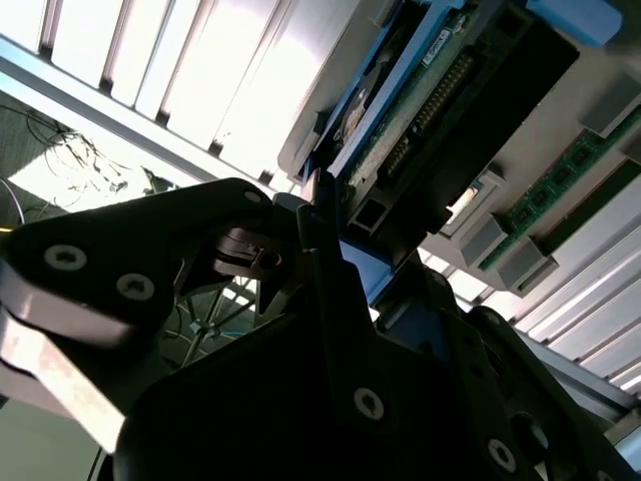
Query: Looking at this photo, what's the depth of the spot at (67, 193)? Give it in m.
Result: 1.273m
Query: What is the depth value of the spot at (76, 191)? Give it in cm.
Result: 126.7cm
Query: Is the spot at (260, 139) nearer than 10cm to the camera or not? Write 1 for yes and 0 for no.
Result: 0
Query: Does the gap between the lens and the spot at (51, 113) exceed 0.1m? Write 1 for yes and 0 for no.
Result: 1
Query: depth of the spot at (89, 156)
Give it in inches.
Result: 47.3in
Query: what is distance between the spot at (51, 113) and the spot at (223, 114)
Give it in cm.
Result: 12.2cm
